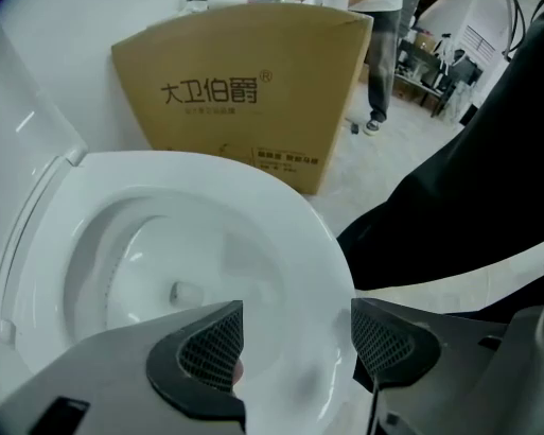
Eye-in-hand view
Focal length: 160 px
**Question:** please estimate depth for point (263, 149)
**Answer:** I'd estimate 53.3 centimeters.

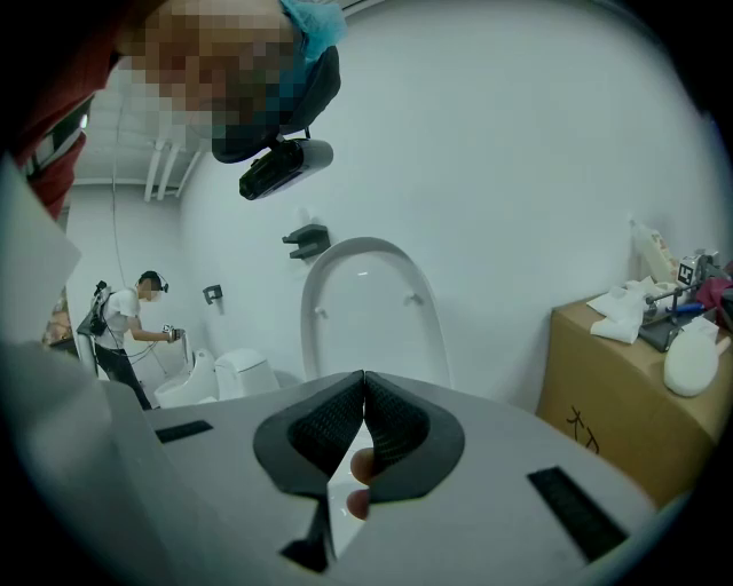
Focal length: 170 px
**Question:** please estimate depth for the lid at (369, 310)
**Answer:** I'd estimate 43.5 centimeters.

